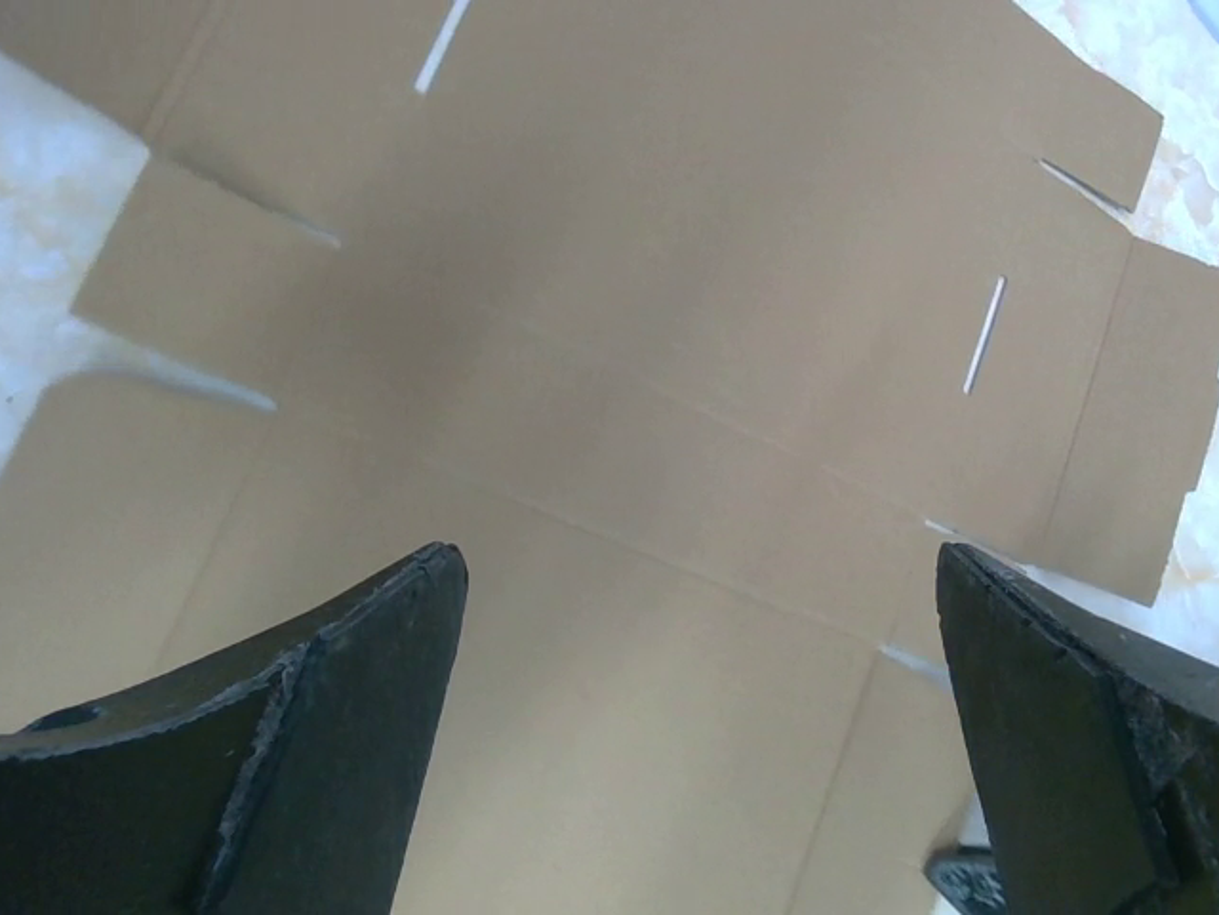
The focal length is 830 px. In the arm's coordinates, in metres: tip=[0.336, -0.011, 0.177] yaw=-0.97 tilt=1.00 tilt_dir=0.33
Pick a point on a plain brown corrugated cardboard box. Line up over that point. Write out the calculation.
Plain brown corrugated cardboard box: at (591, 281)
Where the gripper would land: (529, 543)
Offset right in the image ≈ 0.021 m
Offset up in the image ≈ 0.098 m
Image right, in the arm's axes = (cos(yaw), sin(yaw)) = (cos(-0.97), sin(-0.97)) = (0.565, -0.825)
Image up, in the arm's axes = (-sin(yaw), cos(yaw)) = (0.825, 0.565)
Move = offset right × image right + offset up × image up = 0.021 × (0.565, -0.825) + 0.098 × (0.825, 0.565) = (0.093, 0.038) m
Target = tip + move = (0.336, -0.011) + (0.093, 0.038) = (0.429, 0.027) m
Distance to move = √(0.093² + 0.038²) = 0.100 m
Already lined up (within 0.02 m)? 0.100 ≥ 0.02, so no
